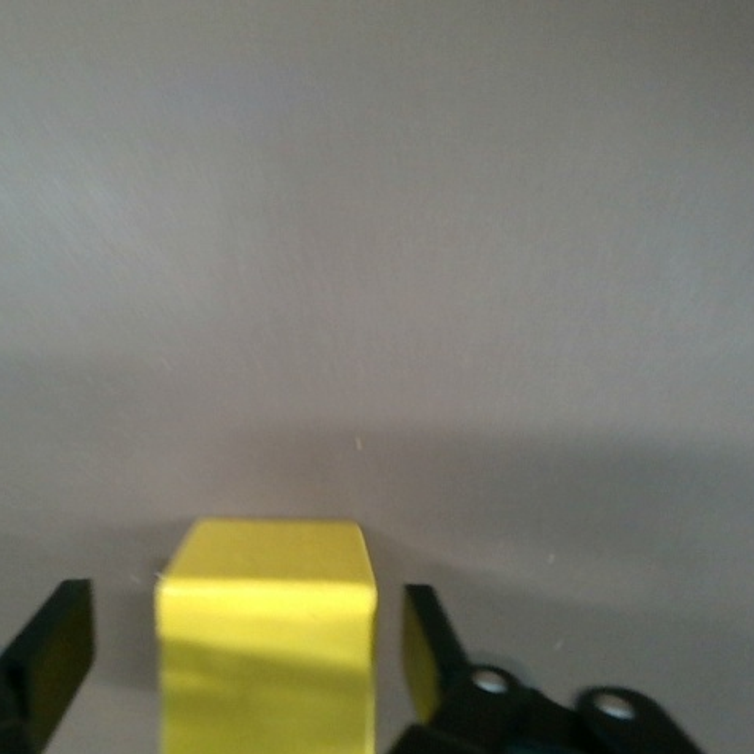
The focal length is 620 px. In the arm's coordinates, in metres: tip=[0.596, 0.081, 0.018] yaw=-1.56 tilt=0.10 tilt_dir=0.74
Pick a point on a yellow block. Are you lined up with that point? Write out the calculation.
Yellow block: at (265, 637)
Spot straight below the gripper: (252, 607)
Offset right in the image ≈ 0.006 m
Offset up in the image ≈ 0.004 m
Image right, in the arm's axes = (cos(yaw), sin(yaw)) = (cos(-1.56), sin(-1.56)) = (0.011, -1.000)
Image up, in the arm's axes = (-sin(yaw), cos(yaw)) = (1.000, 0.011)
Move = offset right · image right + offset up · image up = 0.006 · (0.011, -1.000) + 0.004 · (1.000, 0.011) = (0.004, -0.006) m
New position = tip + move = (0.596, 0.081) + (0.004, -0.006) = (0.600, 0.075) m
Length of the move = √(0.004² + (-0.006)²) = 0.007 m
Lined up (within 0.02 m)? 0.007 < 0.02, so yes
